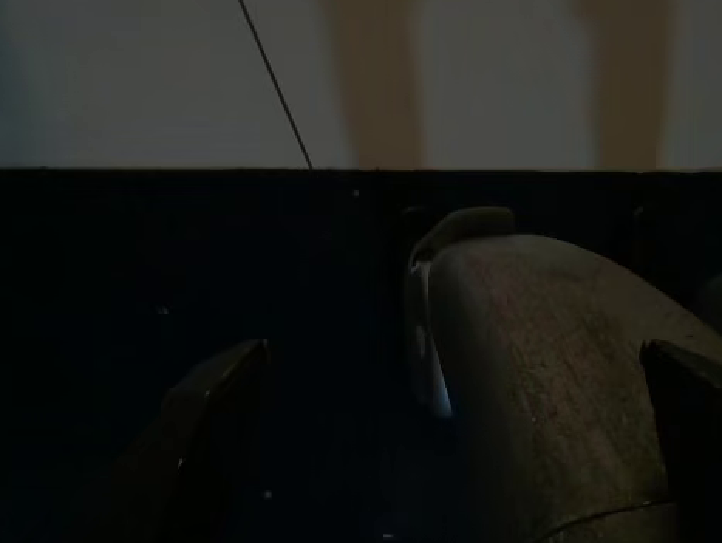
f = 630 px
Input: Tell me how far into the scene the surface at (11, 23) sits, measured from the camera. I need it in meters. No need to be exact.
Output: 0.50 meters
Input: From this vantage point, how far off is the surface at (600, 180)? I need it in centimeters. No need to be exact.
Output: 57 centimeters
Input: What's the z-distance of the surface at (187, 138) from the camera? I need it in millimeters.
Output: 524 millimeters
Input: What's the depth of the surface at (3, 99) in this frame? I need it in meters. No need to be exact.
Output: 0.51 meters
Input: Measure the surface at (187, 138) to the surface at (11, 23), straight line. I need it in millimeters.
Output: 149 millimeters
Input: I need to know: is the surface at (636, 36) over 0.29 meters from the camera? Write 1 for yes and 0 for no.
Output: 1
